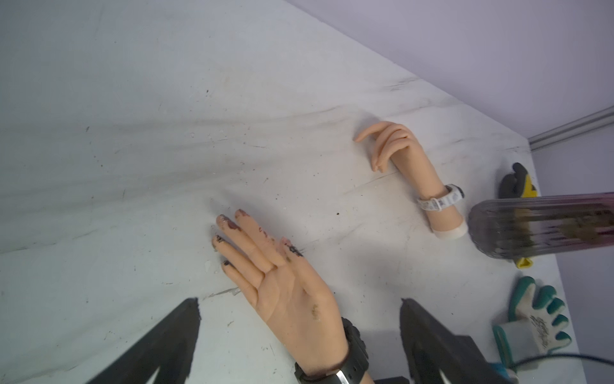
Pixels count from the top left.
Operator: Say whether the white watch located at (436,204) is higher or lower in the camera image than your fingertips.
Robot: Higher
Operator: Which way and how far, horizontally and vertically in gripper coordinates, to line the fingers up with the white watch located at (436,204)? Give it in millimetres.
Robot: Right: 198 mm / down: 74 mm
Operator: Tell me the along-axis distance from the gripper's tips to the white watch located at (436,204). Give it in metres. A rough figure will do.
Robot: 0.21 m
